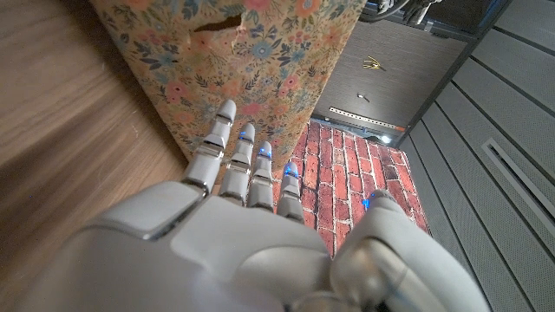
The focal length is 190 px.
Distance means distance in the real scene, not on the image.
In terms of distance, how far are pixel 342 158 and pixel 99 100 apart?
0.92 metres

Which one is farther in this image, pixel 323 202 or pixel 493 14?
pixel 493 14

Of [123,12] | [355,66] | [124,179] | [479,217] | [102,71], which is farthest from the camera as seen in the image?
[355,66]

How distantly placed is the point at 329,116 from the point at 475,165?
4.241ft

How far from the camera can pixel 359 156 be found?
100.6 centimetres

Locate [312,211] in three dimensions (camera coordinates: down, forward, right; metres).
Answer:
(0.168, 0.726, 0.119)

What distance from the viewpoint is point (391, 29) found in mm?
1545

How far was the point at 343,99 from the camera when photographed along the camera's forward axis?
204.0 cm

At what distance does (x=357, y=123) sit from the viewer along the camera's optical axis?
7.253 feet

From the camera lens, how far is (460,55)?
5.115ft

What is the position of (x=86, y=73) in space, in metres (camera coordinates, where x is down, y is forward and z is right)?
(-0.067, 0.156, -0.158)

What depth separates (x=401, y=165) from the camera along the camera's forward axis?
1023 mm

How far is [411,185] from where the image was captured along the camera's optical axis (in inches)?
36.24

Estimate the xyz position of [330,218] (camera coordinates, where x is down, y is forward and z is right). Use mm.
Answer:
(194, 721, 186)

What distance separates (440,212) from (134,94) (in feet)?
6.49

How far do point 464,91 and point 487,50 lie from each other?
10.81 inches

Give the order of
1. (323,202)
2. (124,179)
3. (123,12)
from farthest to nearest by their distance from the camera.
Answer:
(323,202)
(124,179)
(123,12)

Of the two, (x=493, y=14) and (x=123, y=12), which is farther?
(x=493, y=14)

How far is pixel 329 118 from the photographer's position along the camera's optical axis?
2.24 m

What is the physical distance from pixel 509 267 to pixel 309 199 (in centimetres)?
125.7

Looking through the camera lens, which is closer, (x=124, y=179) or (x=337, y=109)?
(x=124, y=179)

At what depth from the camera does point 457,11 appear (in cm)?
143.0

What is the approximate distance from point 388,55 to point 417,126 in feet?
2.51
